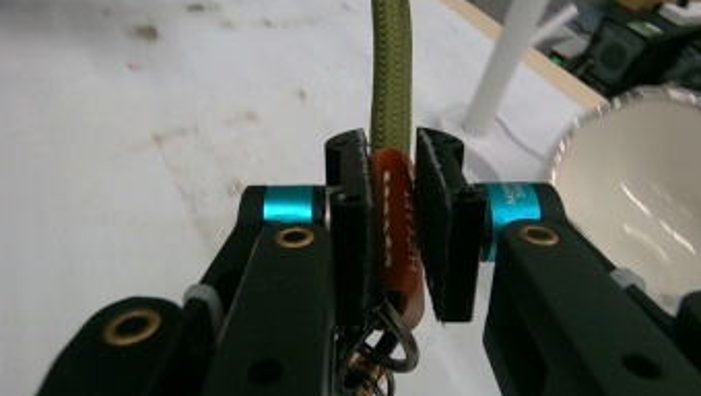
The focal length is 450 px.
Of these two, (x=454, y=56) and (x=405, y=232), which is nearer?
(x=405, y=232)

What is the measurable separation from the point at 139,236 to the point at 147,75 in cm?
16.3

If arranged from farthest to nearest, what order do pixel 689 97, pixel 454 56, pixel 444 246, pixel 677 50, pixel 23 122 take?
pixel 677 50 > pixel 454 56 > pixel 23 122 > pixel 689 97 > pixel 444 246

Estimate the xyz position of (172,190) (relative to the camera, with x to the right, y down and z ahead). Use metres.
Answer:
(-0.111, -0.005, 0.279)

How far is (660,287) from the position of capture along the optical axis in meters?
0.261

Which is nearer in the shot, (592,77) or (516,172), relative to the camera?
(516,172)

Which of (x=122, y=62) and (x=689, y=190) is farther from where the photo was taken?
(x=122, y=62)

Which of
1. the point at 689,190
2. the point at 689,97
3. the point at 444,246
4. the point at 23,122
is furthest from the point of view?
the point at 23,122

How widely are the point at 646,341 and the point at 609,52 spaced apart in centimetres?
163.7

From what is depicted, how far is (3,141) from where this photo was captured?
0.287 meters

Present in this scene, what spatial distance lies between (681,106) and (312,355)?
0.899ft

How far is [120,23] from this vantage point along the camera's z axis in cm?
40.1

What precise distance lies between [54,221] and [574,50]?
5.761 feet

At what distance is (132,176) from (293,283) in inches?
10.06

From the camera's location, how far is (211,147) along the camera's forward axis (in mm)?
310

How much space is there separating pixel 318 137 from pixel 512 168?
14.2 centimetres

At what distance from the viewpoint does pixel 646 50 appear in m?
1.326

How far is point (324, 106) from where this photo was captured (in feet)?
1.185

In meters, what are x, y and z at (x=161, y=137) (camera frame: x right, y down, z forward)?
(-0.131, -0.042, 0.310)

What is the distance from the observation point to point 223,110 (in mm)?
339

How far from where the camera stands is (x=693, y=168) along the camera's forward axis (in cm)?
25.4

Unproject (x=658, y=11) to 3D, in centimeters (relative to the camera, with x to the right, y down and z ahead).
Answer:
(102.4, -62.1, 146.3)

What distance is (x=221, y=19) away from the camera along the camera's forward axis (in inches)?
17.07
